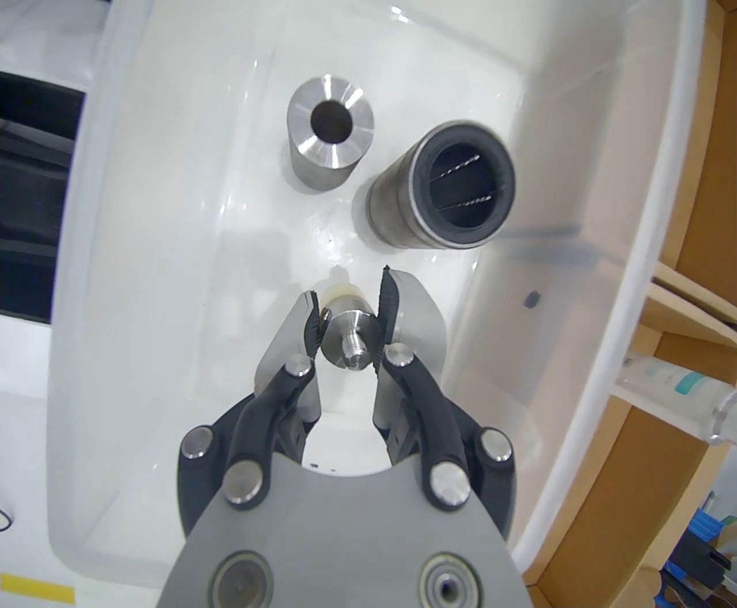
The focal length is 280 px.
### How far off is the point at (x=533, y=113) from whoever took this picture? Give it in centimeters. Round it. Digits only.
17

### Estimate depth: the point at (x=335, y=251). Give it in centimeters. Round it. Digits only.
18

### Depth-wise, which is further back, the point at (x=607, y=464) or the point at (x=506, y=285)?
point at (x=607, y=464)

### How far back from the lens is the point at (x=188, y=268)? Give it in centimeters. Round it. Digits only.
16

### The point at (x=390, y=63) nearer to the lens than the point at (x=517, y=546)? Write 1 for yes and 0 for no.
0

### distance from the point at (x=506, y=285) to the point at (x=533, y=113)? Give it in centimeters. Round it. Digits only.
12

